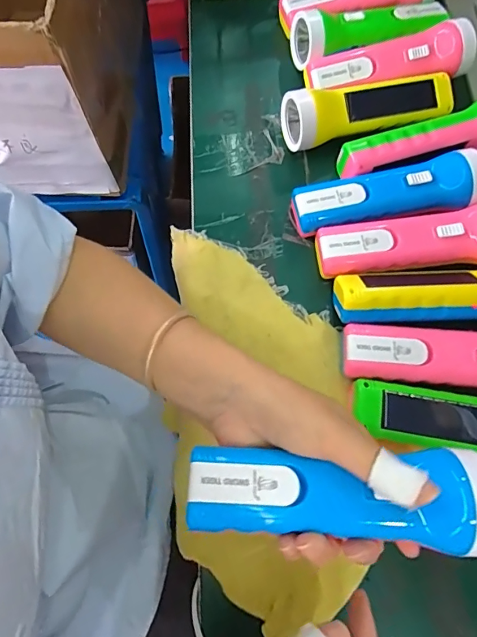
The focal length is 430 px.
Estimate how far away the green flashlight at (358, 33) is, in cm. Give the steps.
Endpoints: (291, 55), (443, 6)
Real size ≈ 16.4 cm
Size in the image = √((443 − 291)² + (55 − 6)²) = 160 px
Distance from the camera = focal length × real size / size in the image = 430 × 16.4 / 160 = 44.1 cm
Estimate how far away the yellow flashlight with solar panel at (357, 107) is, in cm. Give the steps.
Endpoints: (280, 124), (452, 90)
Real size ≈ 16.9 cm
Size in the image = √((452 − 280)² + (124 − 90)²) = 175 px
Distance from the camera = focal length × real size / size in the image = 430 × 16.9 / 175 = 41.5 cm
